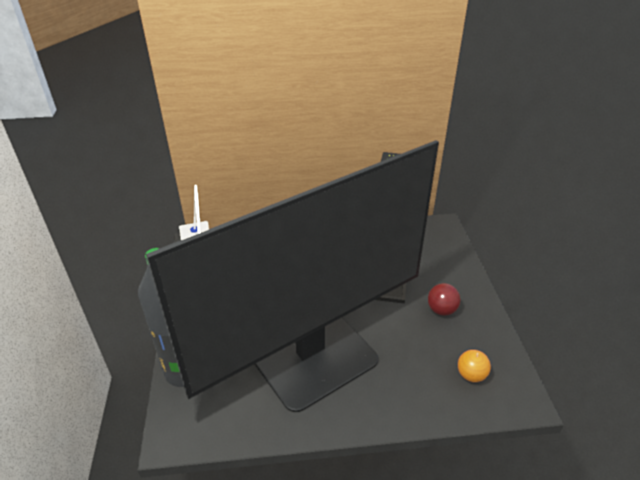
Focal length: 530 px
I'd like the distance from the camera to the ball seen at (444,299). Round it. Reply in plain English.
The depth is 114 cm.
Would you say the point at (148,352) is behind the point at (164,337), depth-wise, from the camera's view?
yes
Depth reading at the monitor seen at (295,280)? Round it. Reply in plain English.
Depth: 91 cm.
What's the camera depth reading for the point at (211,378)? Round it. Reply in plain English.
It's roughly 92 cm from the lens.
